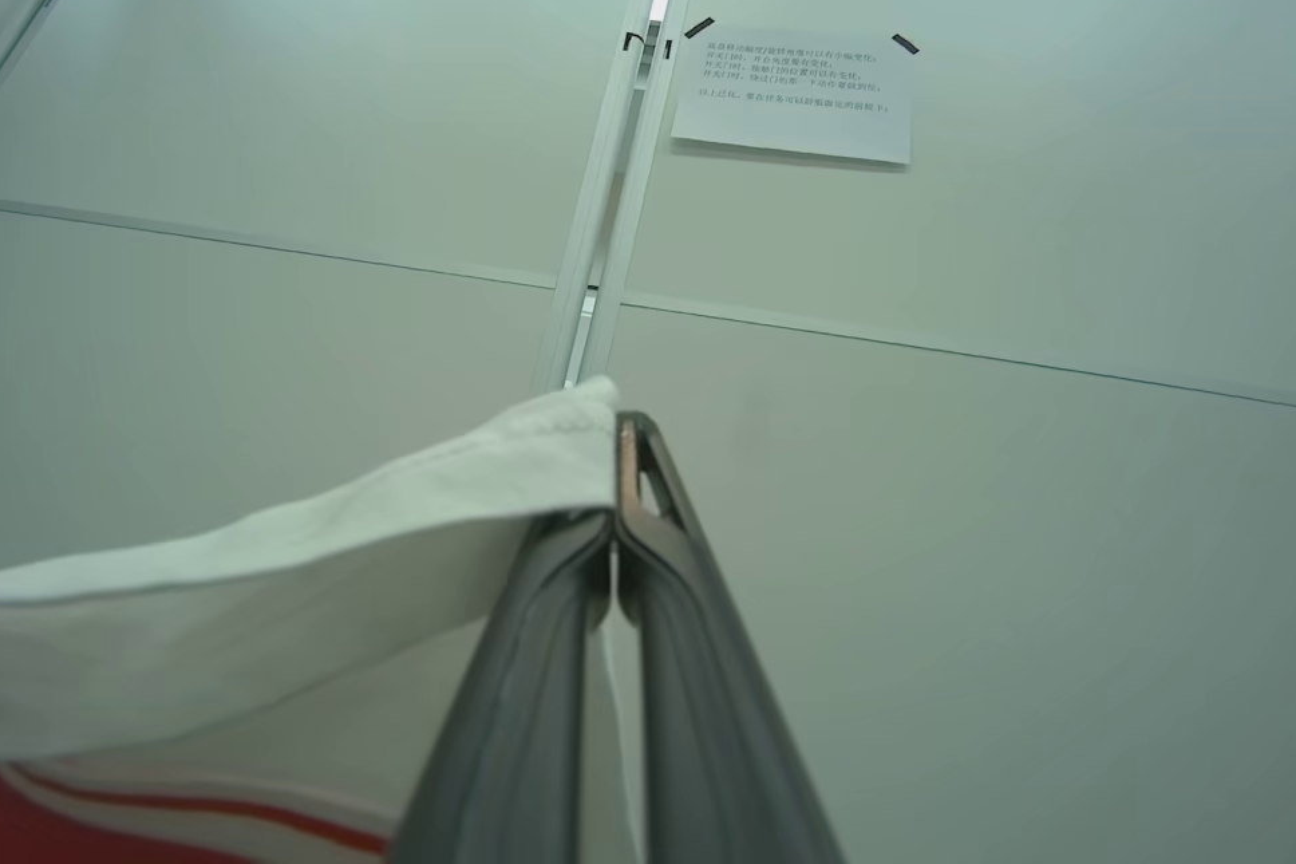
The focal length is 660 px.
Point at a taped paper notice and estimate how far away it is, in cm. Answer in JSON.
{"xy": [793, 97], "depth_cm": 87.5}
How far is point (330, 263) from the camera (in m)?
0.806
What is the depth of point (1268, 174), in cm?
78.1
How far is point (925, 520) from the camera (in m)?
0.680
